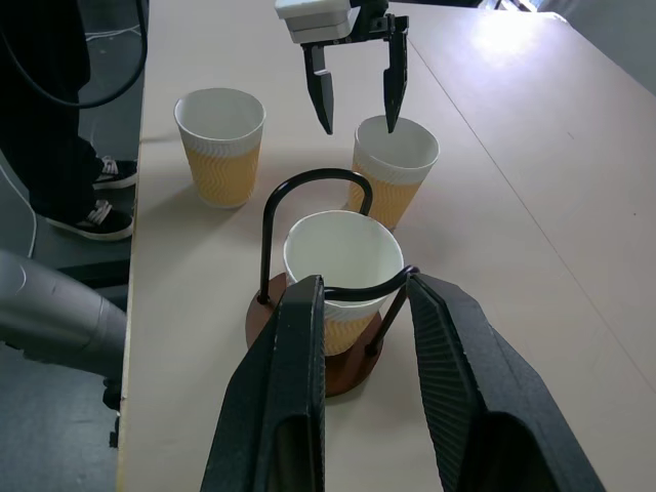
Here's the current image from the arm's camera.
> Compute the depth of the spot at x=220, y=301 in camera coordinates.
31.7 cm
> How far off is the spot at x=529, y=370 from whoever took this picture?
6.5 cm
> Of the spot at x=78, y=325 and the spot at x=192, y=154, which has the smaller depth?
the spot at x=192, y=154
> For this image, is the camera closer to the spot at x=614, y=403 or not, when compared with the spot at x=564, y=74?
yes
> If I drew a straight line from the spot at x=192, y=154 to the spot at x=614, y=403, how long would it be?
39.0 cm
> What's the distance to the spot at x=381, y=345 from the camera position?
30.8 cm
> Let me check the distance from the spot at x=220, y=301 to the spot at x=529, y=370.
27.7 cm
